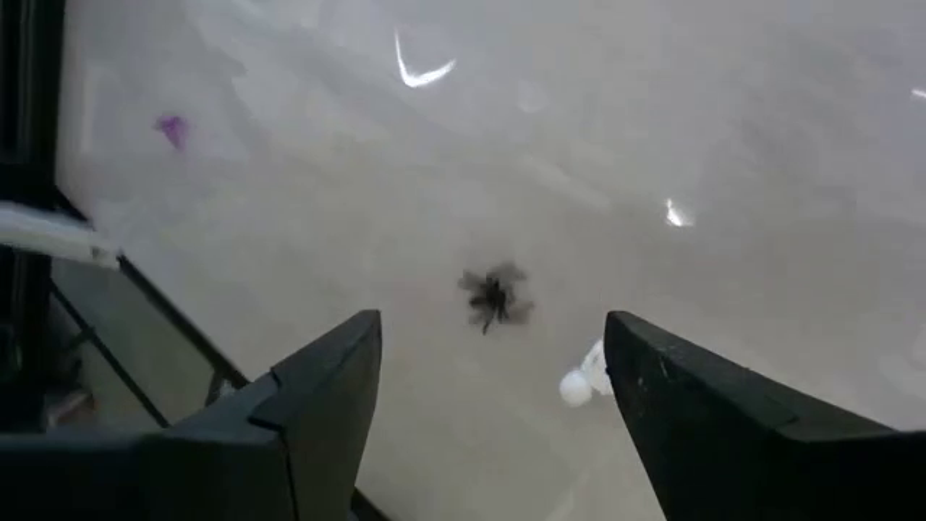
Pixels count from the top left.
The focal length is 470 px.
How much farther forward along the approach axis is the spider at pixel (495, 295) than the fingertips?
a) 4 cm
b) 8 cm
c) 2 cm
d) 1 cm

b)

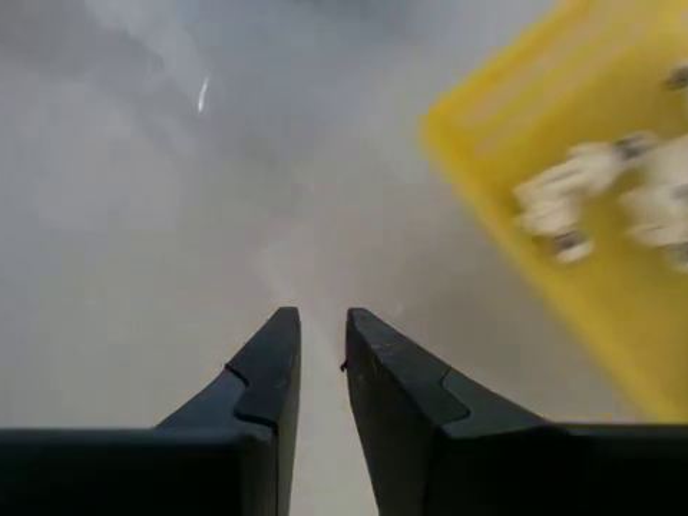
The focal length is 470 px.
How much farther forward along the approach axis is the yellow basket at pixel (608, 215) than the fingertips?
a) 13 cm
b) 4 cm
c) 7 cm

c)

